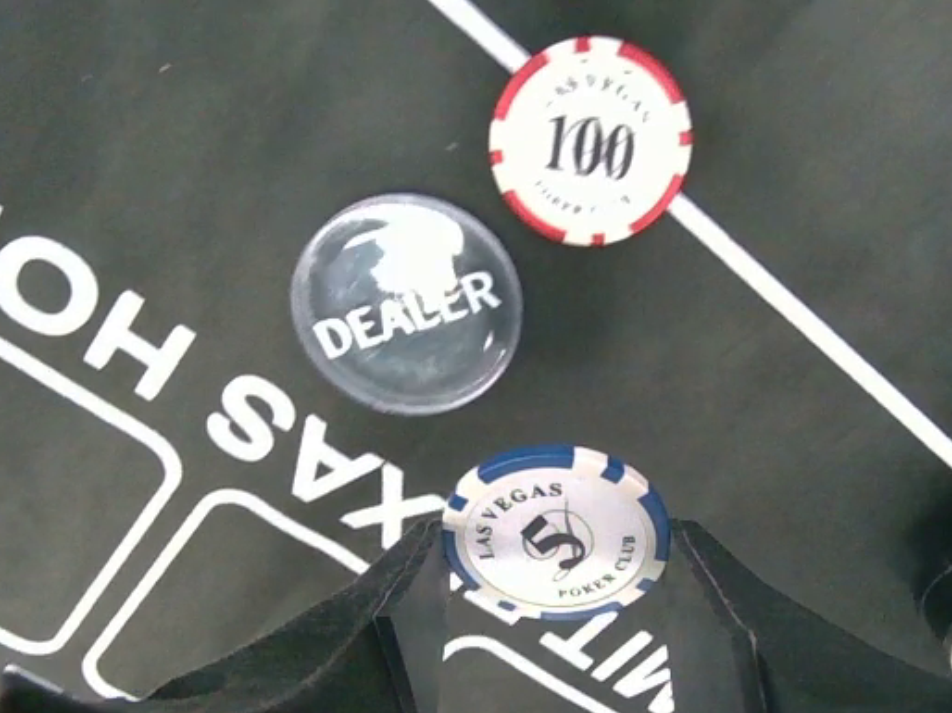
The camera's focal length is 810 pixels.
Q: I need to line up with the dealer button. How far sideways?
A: left: 1.3 inches
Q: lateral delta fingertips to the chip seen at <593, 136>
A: right: 0.3 inches
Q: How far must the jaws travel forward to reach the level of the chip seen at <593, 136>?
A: 2.6 inches
